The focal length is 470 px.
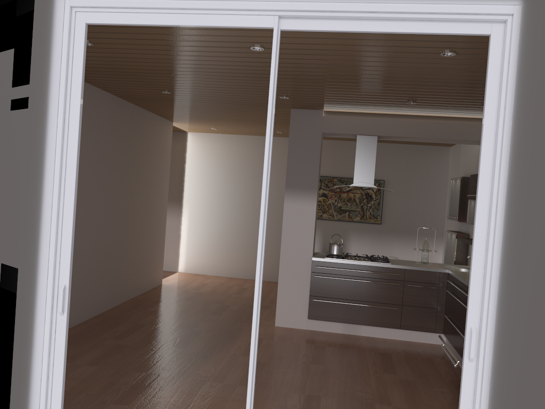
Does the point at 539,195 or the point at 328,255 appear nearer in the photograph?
the point at 539,195

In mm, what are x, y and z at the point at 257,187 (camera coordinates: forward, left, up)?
(8865, 285, 315)

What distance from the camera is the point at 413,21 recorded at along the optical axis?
2.32 metres

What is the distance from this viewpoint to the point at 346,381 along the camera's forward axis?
426cm

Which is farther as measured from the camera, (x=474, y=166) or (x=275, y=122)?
(x=275, y=122)

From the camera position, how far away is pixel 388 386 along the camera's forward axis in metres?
4.22

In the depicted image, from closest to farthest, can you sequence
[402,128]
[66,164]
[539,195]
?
1. [539,195]
2. [66,164]
3. [402,128]

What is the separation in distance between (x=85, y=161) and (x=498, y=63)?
14.3 ft

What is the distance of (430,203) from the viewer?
27.6 ft

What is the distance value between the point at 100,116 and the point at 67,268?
11.0 feet

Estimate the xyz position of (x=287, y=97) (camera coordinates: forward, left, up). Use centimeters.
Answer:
(517, -16, 117)

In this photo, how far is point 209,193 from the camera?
9004 millimetres

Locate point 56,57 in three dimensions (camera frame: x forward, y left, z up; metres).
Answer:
(2.53, 1.16, 0.79)

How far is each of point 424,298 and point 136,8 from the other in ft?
14.7

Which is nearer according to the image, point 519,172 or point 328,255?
point 519,172

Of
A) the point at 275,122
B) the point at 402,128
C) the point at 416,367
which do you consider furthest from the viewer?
the point at 275,122

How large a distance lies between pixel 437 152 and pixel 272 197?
3.07 metres

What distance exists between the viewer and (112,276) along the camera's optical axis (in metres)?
6.11

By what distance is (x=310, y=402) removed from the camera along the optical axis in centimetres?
376

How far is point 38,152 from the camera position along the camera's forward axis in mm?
2554

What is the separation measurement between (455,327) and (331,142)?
456cm

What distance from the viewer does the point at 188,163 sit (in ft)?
29.7

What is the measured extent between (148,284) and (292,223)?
9.22ft
